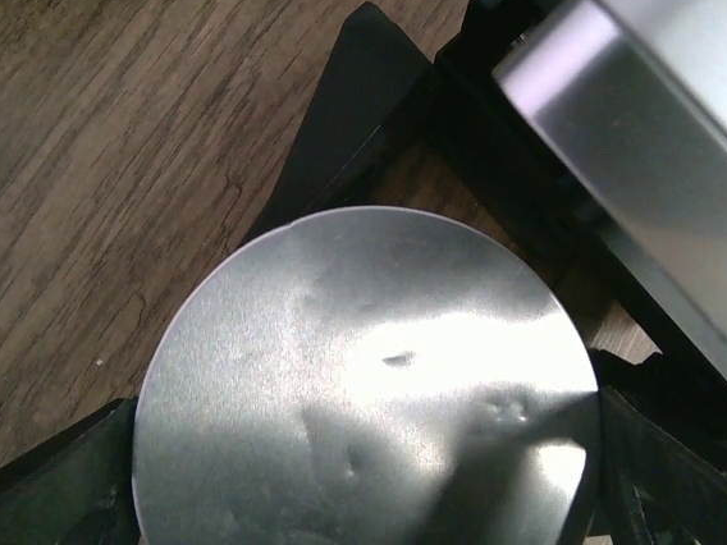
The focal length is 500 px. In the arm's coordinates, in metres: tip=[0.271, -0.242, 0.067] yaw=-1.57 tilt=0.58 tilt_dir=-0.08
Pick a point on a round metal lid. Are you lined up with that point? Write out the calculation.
Round metal lid: pixel (371, 379)
Spot straight below the gripper: (373, 425)
Offset right in the image ~ -0.001 m
Offset up in the image ~ 0.010 m
Image right, in the arm's axes = (cos(yaw), sin(yaw)) = (cos(-1.57), sin(-1.57)) = (0.001, -1.000)
Image up, in the arm's axes = (-sin(yaw), cos(yaw)) = (1.000, 0.001)
Move = offset right * image right + offset up * image up = -0.001 * (0.001, -1.000) + 0.010 * (1.000, 0.001) = (0.010, 0.001) m
New position = tip + move = (0.271, -0.242) + (0.010, 0.001) = (0.281, -0.241) m
Distance to move = sqrt(0.010**2 + 0.001**2) = 0.010 m
Lined up (within 0.02 m)? 0.010 < 0.02, so yes
